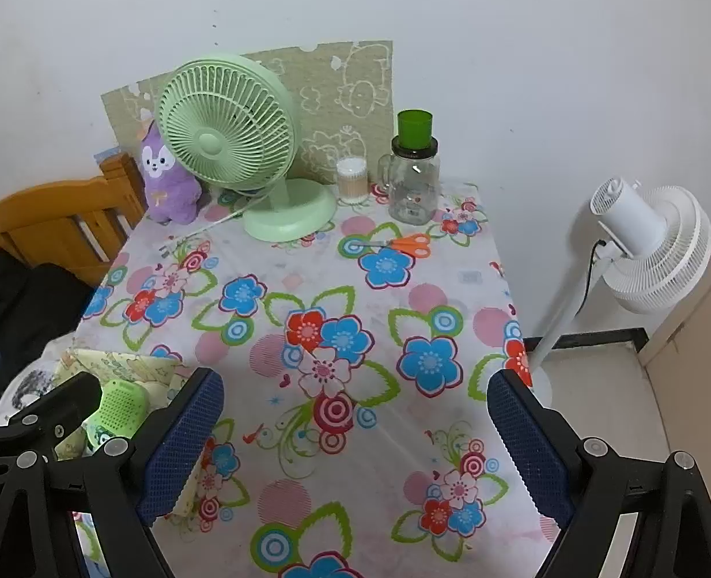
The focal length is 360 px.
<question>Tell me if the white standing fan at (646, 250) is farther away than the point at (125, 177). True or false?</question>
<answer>false</answer>
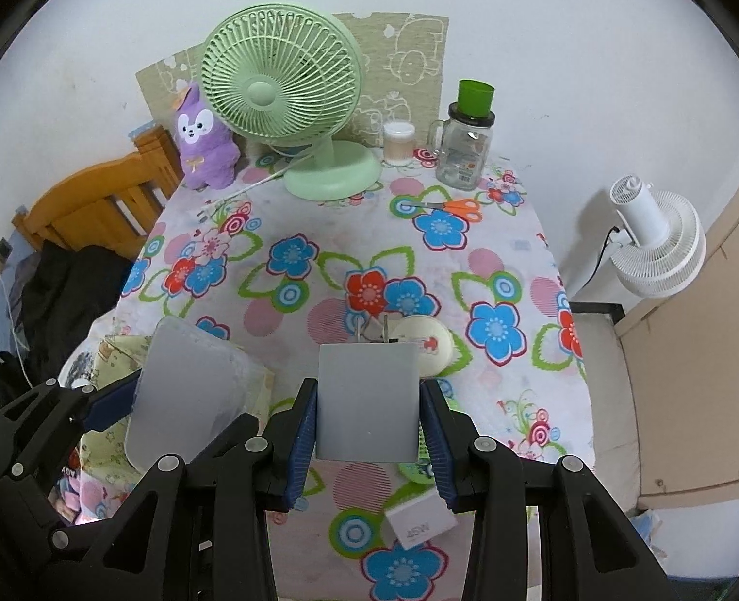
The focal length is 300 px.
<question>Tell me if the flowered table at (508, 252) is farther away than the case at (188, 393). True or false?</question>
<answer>true</answer>
